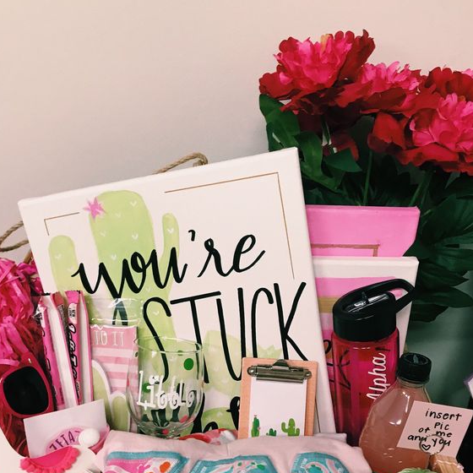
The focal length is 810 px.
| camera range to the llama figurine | 76.9 cm |
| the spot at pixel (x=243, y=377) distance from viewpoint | 85.3 cm |
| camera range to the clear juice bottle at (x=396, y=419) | 78.4 cm |
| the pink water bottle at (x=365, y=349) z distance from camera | 83.4 cm |
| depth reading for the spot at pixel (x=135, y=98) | 86.7 cm |
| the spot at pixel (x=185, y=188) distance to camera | 81.9 cm |
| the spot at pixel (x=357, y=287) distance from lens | 84.8 cm |
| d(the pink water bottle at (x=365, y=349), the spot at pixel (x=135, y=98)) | 36.1 cm |
